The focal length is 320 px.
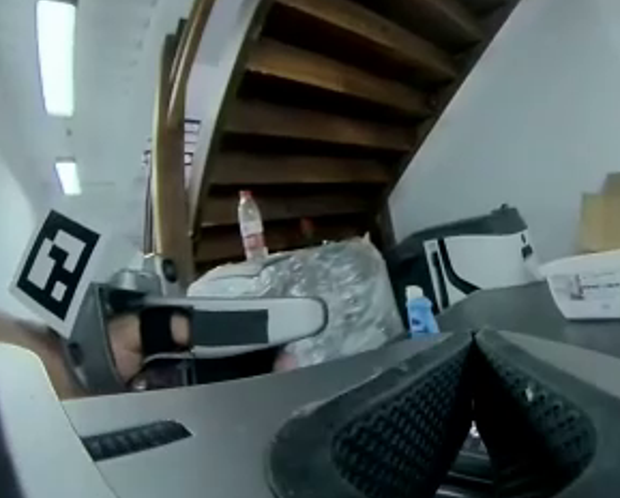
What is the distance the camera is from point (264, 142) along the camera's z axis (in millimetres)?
1660

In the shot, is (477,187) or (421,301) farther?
(477,187)

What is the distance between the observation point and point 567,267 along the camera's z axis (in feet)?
1.284

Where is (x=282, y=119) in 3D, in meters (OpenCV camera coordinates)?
(-0.157, -0.579, 1.502)

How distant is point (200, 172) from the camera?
4.981 ft

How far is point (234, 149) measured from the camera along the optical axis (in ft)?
5.365

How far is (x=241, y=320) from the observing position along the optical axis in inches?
7.78

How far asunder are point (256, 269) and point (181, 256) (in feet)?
2.820

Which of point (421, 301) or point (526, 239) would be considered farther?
point (526, 239)

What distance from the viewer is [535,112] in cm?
131.1

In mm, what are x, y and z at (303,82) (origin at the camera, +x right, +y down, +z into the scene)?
(-69, -679, 1312)

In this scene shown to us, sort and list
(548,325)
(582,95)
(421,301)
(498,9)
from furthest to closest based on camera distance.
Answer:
(498,9) → (582,95) → (421,301) → (548,325)

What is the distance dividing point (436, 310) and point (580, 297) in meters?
1.064

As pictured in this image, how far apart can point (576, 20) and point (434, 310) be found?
1.732 meters

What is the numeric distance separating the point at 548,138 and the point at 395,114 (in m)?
0.912

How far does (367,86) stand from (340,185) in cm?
80.5

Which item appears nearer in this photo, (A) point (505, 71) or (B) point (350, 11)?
(B) point (350, 11)

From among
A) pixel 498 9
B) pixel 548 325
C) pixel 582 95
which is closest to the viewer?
pixel 548 325

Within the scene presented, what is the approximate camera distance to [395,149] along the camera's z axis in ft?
6.091

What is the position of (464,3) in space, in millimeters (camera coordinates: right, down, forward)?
(688, -1289, 1254)

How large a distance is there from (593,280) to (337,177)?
1656 millimetres

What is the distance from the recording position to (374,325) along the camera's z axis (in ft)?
3.411

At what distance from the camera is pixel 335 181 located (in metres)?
1.906
